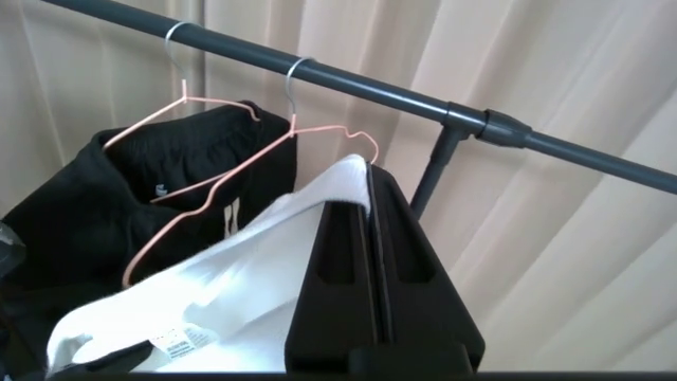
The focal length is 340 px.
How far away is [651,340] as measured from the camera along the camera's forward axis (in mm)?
806

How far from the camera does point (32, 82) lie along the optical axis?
2.516 feet

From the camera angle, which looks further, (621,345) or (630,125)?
(621,345)

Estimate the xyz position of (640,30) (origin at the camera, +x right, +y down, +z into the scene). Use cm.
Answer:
(43.5, -22.6, 48.9)

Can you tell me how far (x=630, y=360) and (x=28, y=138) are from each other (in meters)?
1.629

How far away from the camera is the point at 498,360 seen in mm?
989

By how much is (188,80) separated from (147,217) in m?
0.346

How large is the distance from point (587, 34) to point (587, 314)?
64.9 cm

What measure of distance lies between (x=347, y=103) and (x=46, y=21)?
24.39 inches

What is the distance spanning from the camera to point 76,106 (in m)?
0.779

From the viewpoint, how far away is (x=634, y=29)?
1.609 feet

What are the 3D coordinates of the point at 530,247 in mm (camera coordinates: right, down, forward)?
(419, 126, 740)

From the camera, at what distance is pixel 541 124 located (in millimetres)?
588

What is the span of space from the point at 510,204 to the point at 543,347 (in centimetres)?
49.5

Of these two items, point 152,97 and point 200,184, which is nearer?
point 200,184

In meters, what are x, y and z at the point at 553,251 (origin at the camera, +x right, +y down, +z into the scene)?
(0.465, 0.134, 0.731)

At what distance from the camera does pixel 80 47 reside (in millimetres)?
695

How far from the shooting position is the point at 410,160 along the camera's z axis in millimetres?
686

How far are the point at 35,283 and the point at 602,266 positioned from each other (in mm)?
992

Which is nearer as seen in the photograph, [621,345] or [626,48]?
[626,48]

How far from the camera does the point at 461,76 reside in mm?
588
